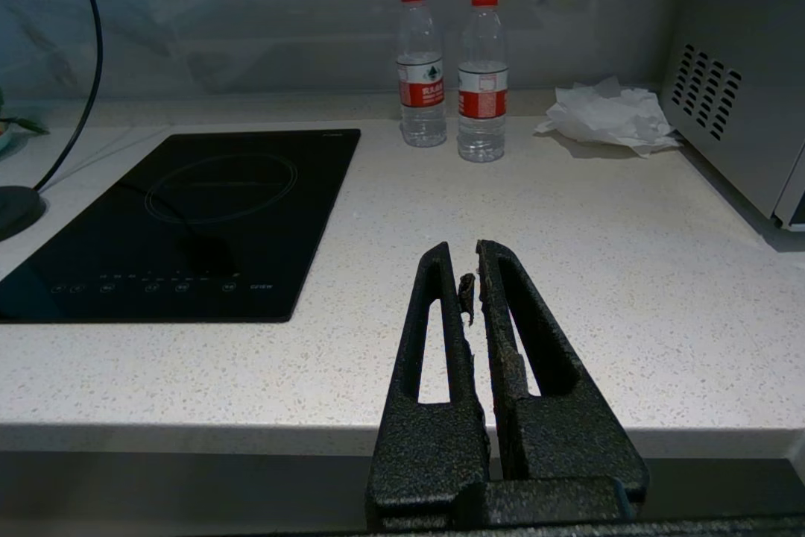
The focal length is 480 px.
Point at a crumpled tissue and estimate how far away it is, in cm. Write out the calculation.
Pixel: (608, 113)
Edge pixels: (555, 100), (674, 127)
Size in the image = √((674 − 555)² + (127 − 100)²) = 122 px
Actual size ≈ 16.7 cm
Depth = focal length × actual size / size in the image = 480 × 16.7 / 122 = 65.7 cm
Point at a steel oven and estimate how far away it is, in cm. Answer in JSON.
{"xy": [776, 104], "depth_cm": 45.5}
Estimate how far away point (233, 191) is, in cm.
58.9
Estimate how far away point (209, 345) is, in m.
0.392
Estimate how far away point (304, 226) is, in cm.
52.2
